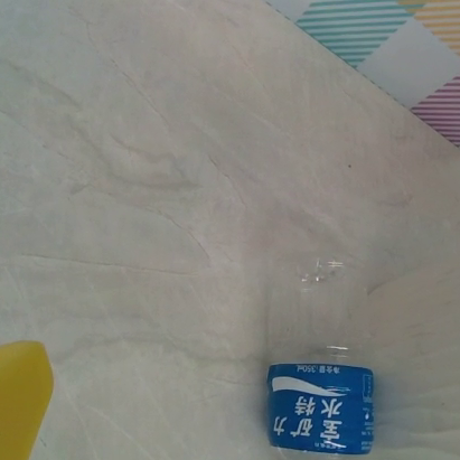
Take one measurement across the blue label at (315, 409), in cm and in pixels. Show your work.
True span ≈ 6.2 cm
Endpoints: (269, 409), (373, 409)
Apparent span = 373 - 269 = 104 px
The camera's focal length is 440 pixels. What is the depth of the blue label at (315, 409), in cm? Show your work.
Distance from the camera = focal length * true span / apparent span = 440 * 6.2 / 104 = 26.2 cm
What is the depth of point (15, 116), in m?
0.278
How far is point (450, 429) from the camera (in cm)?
23.2
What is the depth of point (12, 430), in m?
0.080
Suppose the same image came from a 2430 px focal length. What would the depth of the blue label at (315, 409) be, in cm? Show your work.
Distance from the camera = focal length * true span / apparent span = 2430 * 6.2 / 104 = 144.9 cm
